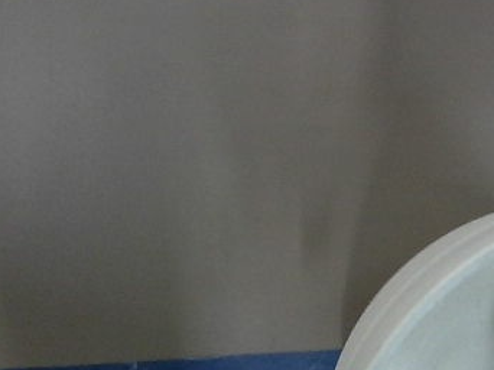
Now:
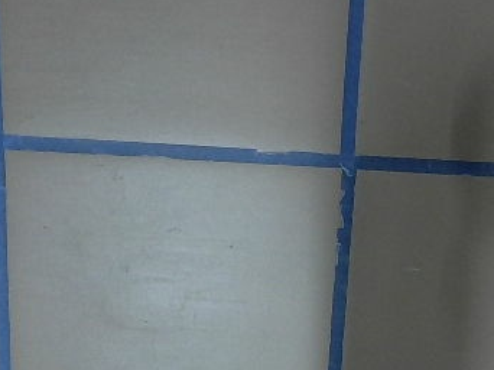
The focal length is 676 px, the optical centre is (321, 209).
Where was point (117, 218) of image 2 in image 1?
out of view
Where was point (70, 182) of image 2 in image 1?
out of view
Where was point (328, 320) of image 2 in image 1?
out of view
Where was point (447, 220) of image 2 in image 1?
out of view
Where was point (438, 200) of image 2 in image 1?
out of view
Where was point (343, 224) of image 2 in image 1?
out of view
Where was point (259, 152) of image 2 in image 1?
out of view
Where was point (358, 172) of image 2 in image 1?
out of view
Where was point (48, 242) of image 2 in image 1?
out of view
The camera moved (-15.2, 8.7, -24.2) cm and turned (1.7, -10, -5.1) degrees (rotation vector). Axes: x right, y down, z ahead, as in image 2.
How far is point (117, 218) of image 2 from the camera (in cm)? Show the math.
In image 1: out of view, so can't triangulate
Depth by eye ~ 47.9 cm
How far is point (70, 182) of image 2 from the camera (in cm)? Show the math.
In image 1: out of view, so can't triangulate
Depth by eye ~ 47.3 cm
